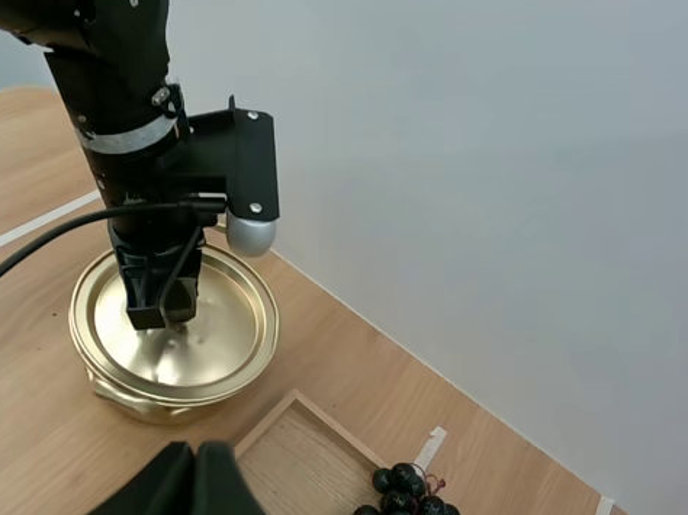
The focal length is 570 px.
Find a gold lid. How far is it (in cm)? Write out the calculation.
Location: (198, 361)
Edge pixels: (72, 333), (278, 320)
Apparent span = √((278 − 72)² + (333 − 320)²) = 206 px
Real span ≈ 16.6 cm
Distance = focal length × real span / apparent span = 570 × 16.6 / 206 = 45.9 cm
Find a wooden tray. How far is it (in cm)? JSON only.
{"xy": [308, 470], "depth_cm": 47.3}
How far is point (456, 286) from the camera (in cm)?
52.0
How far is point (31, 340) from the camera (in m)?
0.495
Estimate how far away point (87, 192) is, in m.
0.634
